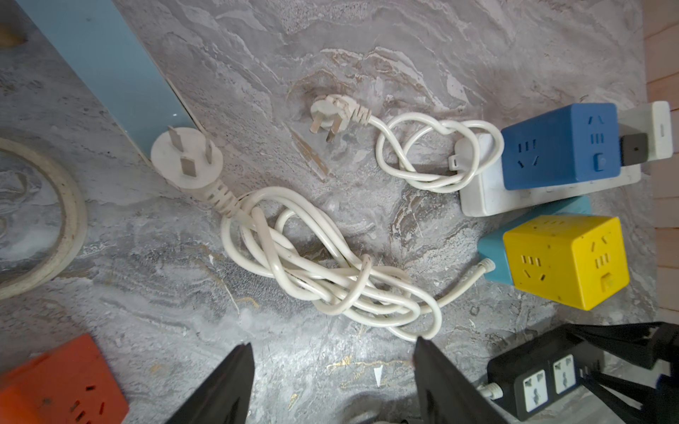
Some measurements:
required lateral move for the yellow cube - Right.
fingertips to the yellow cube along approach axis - 0.094 meters.
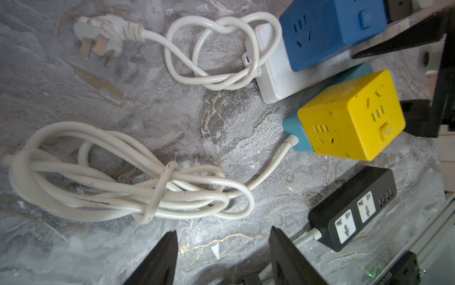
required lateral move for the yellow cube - Right.
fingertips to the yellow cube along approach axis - 0.068 meters.
